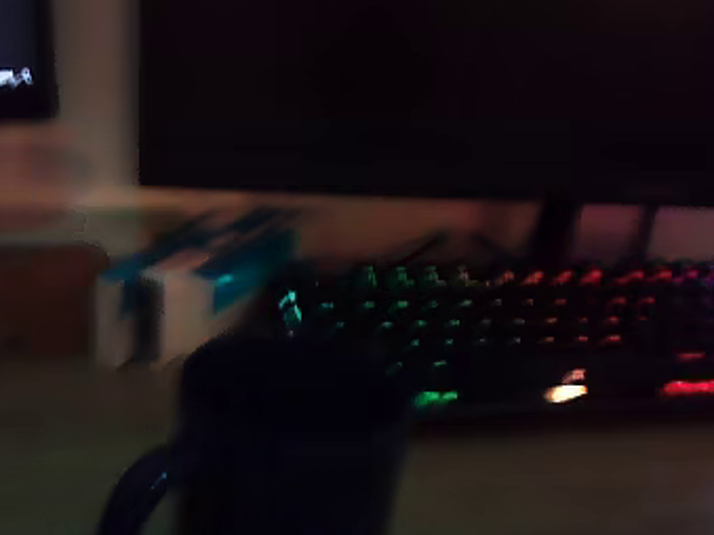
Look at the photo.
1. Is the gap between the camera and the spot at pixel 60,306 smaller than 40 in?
Yes.
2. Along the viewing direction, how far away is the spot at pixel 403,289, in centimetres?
53.4 cm.
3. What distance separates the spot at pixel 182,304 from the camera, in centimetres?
50.1 cm.
